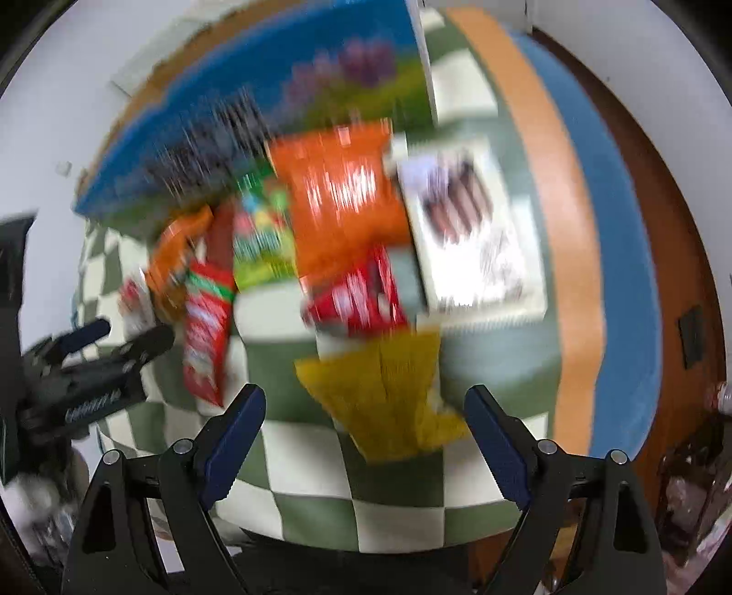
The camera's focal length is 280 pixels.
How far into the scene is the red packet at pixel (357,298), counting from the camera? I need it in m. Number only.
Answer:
0.180
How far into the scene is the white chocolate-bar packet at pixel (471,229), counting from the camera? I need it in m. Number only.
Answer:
0.161
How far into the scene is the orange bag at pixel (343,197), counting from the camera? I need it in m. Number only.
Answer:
0.180
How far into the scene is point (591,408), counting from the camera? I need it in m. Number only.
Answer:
0.148
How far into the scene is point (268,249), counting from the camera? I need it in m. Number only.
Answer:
0.205
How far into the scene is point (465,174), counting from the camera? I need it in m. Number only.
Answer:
0.160
